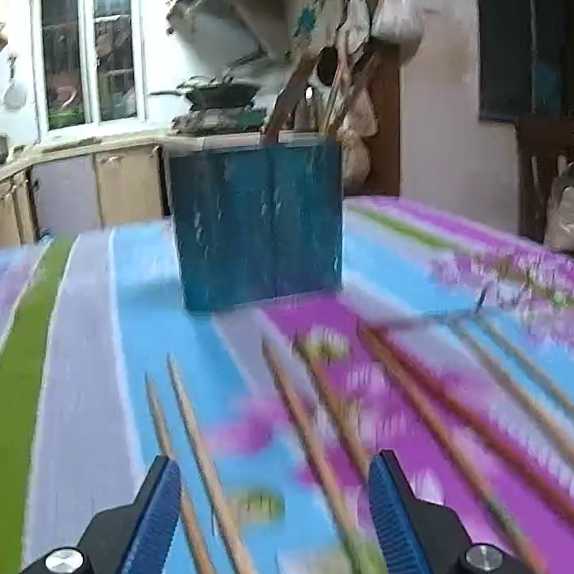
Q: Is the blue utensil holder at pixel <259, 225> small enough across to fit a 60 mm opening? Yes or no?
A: no
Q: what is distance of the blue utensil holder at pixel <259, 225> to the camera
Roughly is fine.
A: 0.37 m
